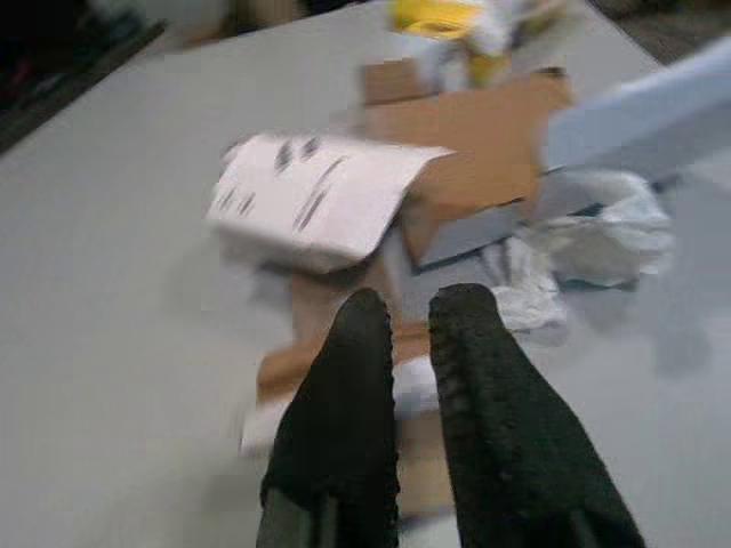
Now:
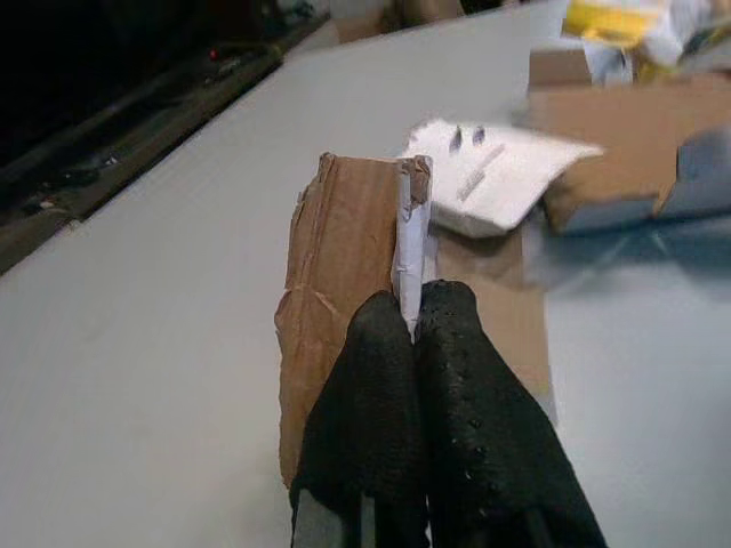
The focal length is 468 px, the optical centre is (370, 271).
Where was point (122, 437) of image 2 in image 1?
out of view
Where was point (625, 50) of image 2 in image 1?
[453, 43]
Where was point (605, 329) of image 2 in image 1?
hidden
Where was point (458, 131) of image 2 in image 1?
[283, 146]
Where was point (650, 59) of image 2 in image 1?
[479, 51]
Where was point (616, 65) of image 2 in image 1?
[451, 61]
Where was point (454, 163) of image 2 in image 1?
[282, 185]
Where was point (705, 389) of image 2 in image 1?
[602, 437]
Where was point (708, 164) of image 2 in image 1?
[562, 168]
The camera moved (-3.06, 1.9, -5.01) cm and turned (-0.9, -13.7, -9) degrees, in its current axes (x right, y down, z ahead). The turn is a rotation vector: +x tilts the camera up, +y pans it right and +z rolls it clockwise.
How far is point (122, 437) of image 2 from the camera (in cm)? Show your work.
In image 1: out of view, so can't triangulate
Estimated depth ≈ 24.8 cm
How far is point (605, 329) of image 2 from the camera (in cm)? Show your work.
In image 1: hidden, so can't triangulate
Estimated depth ≈ 21.2 cm
